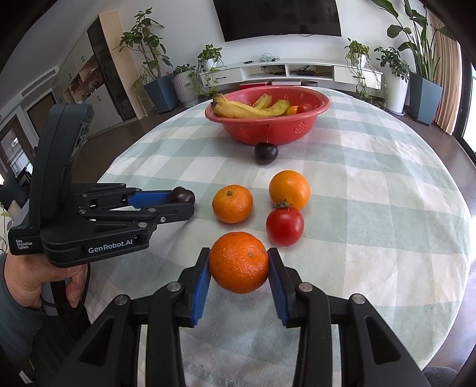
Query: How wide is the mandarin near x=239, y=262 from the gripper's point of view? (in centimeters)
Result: Something like 3.5 centimeters.
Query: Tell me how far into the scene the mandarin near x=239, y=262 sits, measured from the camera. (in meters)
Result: Roughly 0.096 meters from the viewpoint.
